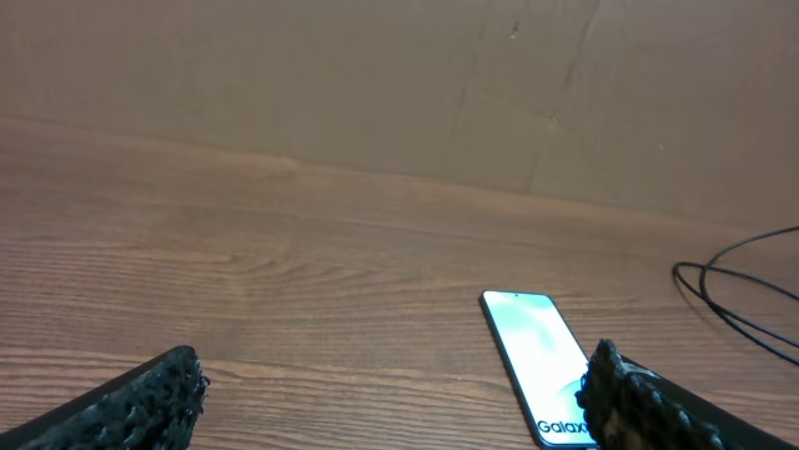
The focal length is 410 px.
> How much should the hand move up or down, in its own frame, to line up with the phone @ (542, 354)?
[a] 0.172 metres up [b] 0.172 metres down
b
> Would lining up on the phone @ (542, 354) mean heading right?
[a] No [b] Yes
b
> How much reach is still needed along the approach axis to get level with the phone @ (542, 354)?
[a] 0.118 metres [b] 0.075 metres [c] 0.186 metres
c
